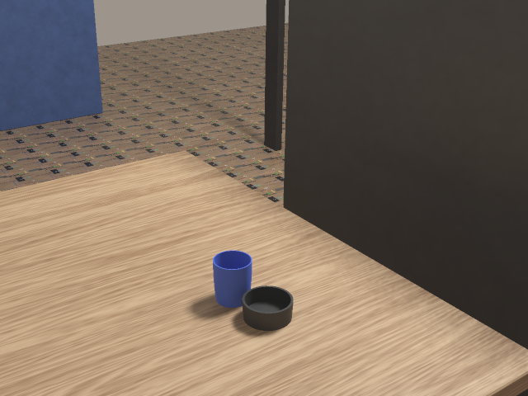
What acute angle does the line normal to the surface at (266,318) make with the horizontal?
1 degree
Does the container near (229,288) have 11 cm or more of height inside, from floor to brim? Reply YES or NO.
NO
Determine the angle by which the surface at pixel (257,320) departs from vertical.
3 degrees
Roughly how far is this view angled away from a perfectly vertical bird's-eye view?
66 degrees
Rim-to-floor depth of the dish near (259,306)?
2 cm
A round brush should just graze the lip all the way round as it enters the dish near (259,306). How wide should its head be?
6 cm
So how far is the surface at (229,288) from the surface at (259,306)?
5 cm
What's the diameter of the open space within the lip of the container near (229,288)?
5 cm
